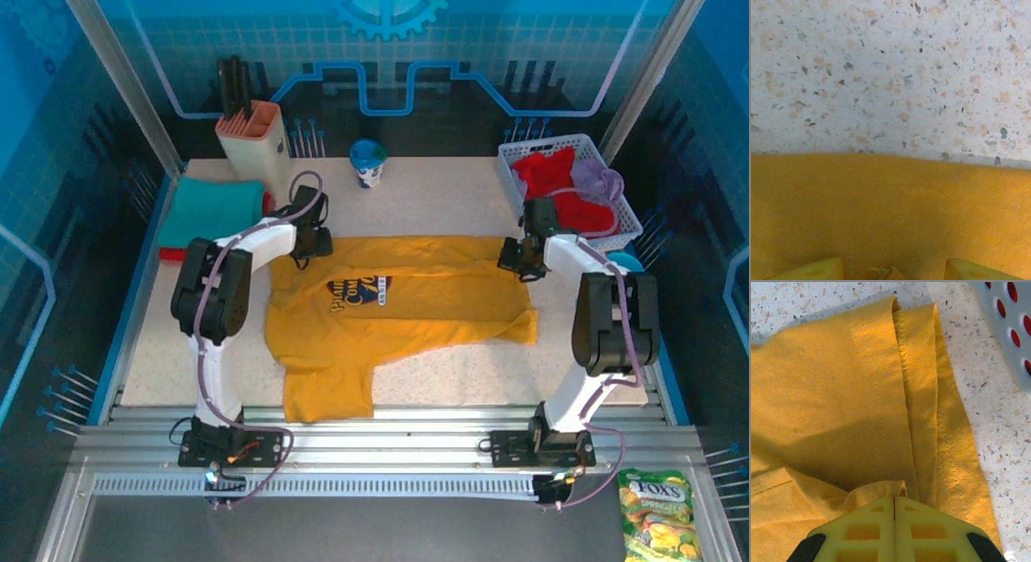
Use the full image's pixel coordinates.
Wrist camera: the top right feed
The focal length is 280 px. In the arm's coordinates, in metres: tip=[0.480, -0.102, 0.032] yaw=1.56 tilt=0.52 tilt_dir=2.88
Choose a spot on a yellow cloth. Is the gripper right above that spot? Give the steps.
Yellow cloth: at (876, 208)
Going straight down, the gripper lands at: (890, 265)
Error right in the picture ≈ -0.005 m
Error up in the picture ≈ 0.021 m
Picture right, in the arm's axes = (cos(yaw), sin(yaw)) = (cos(1.56), sin(1.56)) = (0.011, 1.000)
Picture up, in the arm's axes = (-sin(yaw), cos(yaw)) = (-1.000, 0.011)
Move = error right · picture right + error up · picture up = -0.005 · (0.011, 1.000) + 0.021 · (-1.000, 0.011) = (-0.021, -0.005) m
New position = tip + move = (0.480, -0.102) + (-0.021, -0.005) = (0.459, -0.107) m
Length of the move = √((-0.021)² + (-0.005)²) = 0.022 m
Lined up (within 0.02 m)? 0.022 ≥ 0.02, so no
